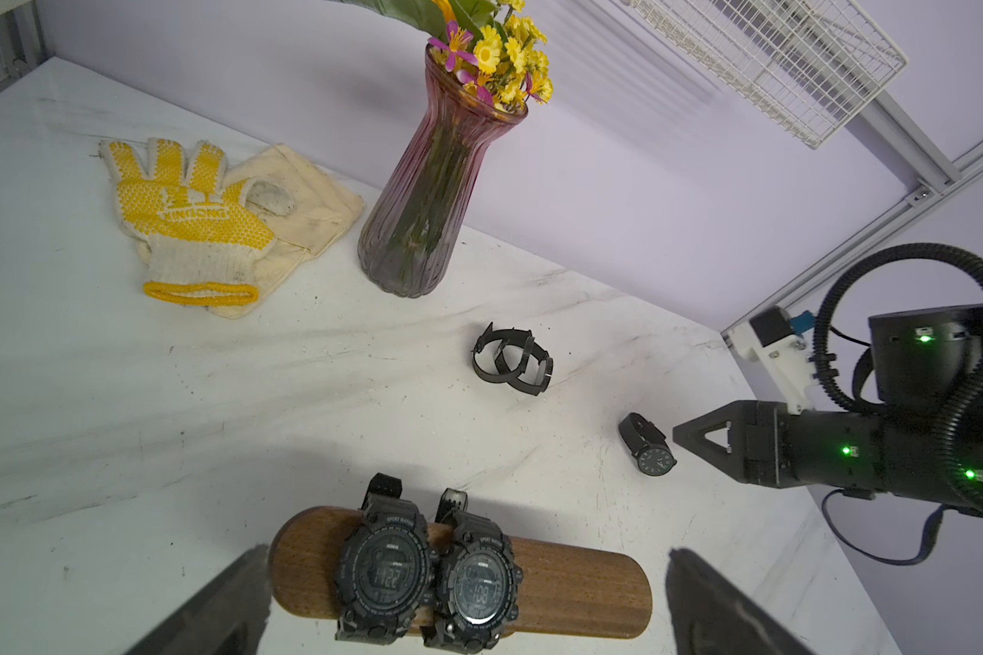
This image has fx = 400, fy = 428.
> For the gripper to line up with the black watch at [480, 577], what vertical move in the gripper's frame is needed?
down: 11.8 centimetres
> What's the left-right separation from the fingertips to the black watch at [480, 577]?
right: 0.4 centimetres
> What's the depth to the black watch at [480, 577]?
approximately 22.0 centimetres
